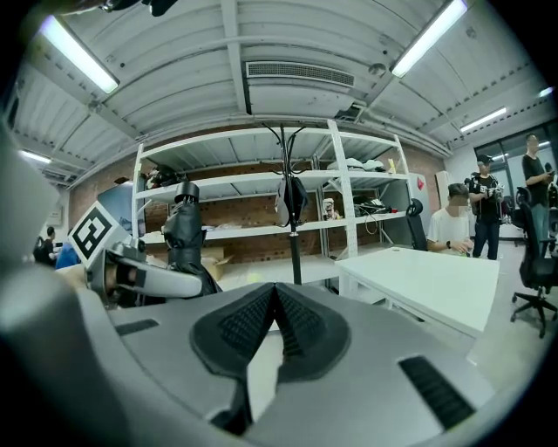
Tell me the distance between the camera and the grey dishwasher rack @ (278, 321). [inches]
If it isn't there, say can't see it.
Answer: can't see it
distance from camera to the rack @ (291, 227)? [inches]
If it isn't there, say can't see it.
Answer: Approximately 31.5 in.
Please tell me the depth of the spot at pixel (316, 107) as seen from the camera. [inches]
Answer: 57.1 in from the camera.
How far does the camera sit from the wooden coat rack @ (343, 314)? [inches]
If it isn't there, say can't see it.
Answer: can't see it
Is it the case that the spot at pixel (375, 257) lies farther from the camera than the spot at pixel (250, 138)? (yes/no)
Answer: No.
